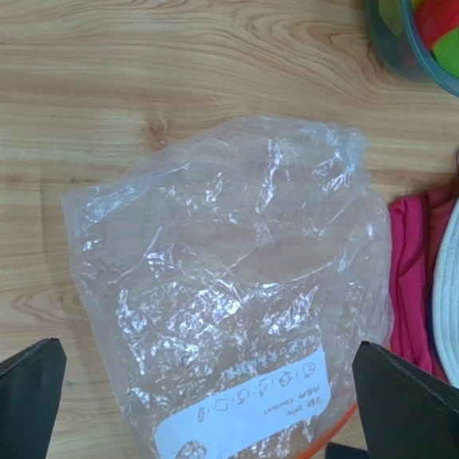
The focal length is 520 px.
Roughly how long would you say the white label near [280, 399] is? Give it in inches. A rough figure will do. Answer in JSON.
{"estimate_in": 5}
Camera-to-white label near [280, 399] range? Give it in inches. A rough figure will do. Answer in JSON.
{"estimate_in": 15}
